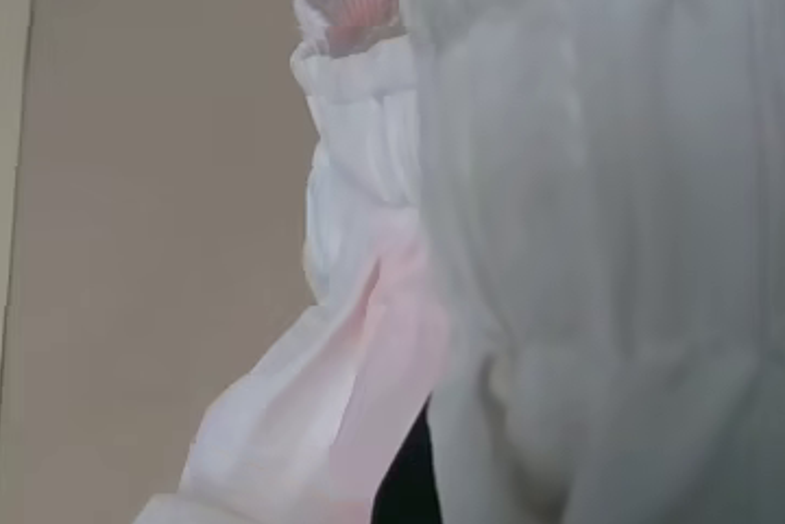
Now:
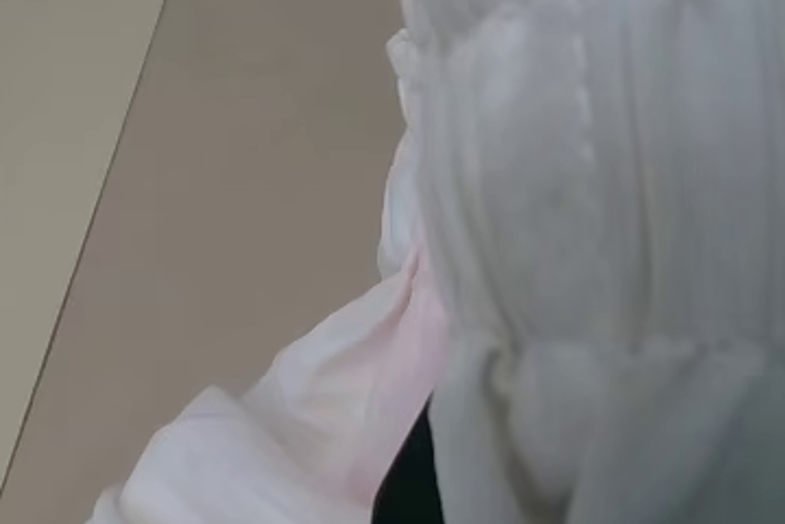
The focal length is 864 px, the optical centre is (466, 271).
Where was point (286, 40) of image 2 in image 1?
[171, 75]
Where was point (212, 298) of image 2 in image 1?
[151, 369]
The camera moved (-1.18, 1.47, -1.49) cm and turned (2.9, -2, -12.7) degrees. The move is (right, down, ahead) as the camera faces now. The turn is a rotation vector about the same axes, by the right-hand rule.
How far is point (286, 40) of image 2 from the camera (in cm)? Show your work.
Same point in image 1: (171, 75)
Lens distortion: small
Without the rotation = (171, 75) rotated by (-2.9, 2, 12.7) degrees = (251, 67)
Parallax in x = 251 - 286 = -35 px
Pixels from centre = 251 - 466 = -215 px
Depth = (focal length · move right - pixels from centre · move ahead) / parallax = (864 · (-1.18) - (-215) · (-1.49)) / (-35) = (-1019.52 - 320.35) / (-35) = -1339.87 / (-35) = 38.3 cm
